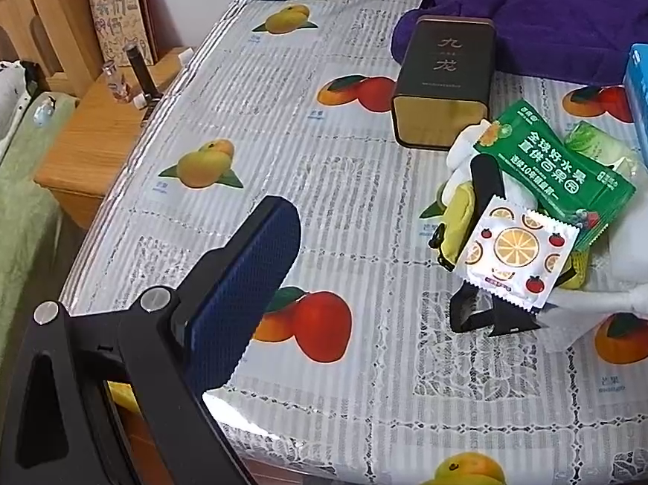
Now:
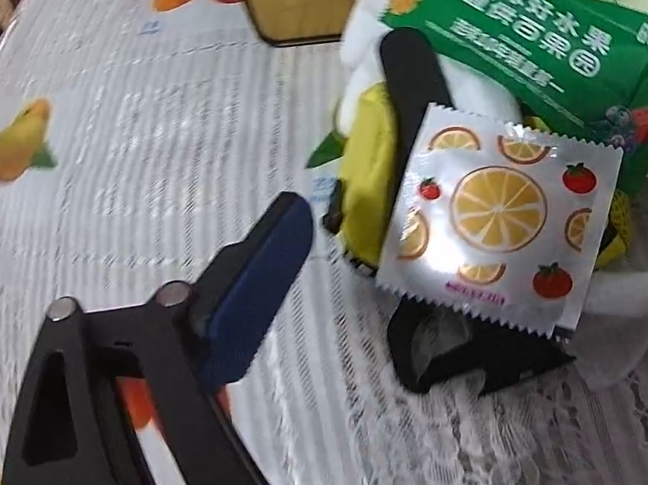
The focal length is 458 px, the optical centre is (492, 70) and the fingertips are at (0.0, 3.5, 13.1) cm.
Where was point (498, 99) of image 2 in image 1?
[526, 198]
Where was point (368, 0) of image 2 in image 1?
[467, 133]
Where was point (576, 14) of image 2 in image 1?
[571, 162]
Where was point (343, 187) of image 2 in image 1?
[444, 227]
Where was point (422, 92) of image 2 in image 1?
[490, 189]
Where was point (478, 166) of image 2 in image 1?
[510, 226]
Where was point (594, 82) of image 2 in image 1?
[573, 196]
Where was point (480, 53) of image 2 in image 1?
[522, 174]
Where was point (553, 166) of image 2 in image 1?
[546, 232]
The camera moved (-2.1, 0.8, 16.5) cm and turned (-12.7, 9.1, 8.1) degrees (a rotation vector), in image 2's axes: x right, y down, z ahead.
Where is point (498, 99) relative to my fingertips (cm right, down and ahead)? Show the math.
Same point in image 1: (526, 198)
Lens distortion: too large to triangulate
Estimated depth ≈ 15.7 cm
Right of the camera = (x - centre x) · depth / focal length = (498 - 492) · 15.7 / 458 = 0.2 cm
Down from the camera = (y - centre y) · depth / focal length = (99 - 70) · 15.7 / 458 = 1.0 cm
Offset = (right, down, depth) - fingertips = (0.2, 1.0, 15.7) - (0.0, 3.5, 13.1) = (0.2, -2.5, 2.6) cm
Would the fingertips close on that exact spot? no
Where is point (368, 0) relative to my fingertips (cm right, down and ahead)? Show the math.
Same point in image 1: (467, 133)
Lens distortion: too large to triangulate
Estimated depth ≈ 19.9 cm
Right of the camera ≈ -5.6 cm
Down from the camera ≈ -3.2 cm
Offset = (right, down, depth) - fingertips = (-5.6, -3.2, 19.9) - (0.0, 3.5, 13.1) = (-5.6, -6.7, 6.8) cm
Would the fingertips close on that exact spot? no
